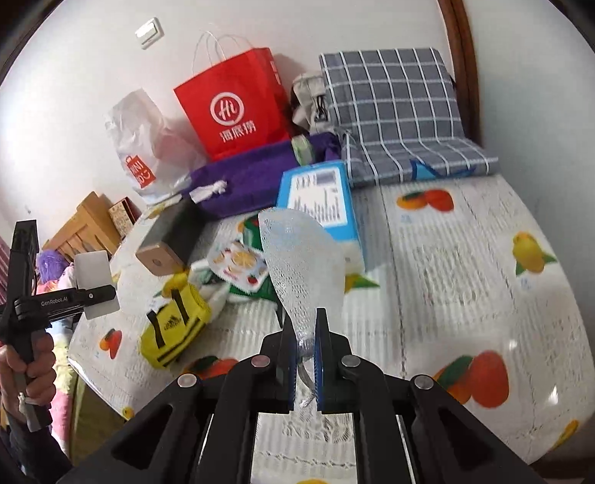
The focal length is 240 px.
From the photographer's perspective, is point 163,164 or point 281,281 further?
point 163,164

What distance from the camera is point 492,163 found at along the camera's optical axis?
0.27 metres

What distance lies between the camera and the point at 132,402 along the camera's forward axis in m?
0.20

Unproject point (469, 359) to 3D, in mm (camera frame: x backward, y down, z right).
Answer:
(-140, 97, 144)

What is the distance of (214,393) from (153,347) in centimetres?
21.9

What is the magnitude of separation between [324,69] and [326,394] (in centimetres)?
49.9

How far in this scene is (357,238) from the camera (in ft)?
0.69

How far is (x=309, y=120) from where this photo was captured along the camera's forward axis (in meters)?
0.50

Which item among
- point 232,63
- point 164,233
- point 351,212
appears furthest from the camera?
point 232,63

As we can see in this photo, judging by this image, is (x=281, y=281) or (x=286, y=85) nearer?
(x=281, y=281)

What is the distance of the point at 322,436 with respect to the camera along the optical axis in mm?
140

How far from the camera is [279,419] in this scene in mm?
159

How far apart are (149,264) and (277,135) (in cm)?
39.4

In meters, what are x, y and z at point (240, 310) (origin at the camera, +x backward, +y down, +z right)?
(-0.255, 0.077, -0.066)

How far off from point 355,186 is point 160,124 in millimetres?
515

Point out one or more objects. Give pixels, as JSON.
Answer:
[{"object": "clear bubbled plastic sheet", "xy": [301, 270]}]

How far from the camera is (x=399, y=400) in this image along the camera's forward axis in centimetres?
5.5

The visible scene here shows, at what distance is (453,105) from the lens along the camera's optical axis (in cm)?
34.0
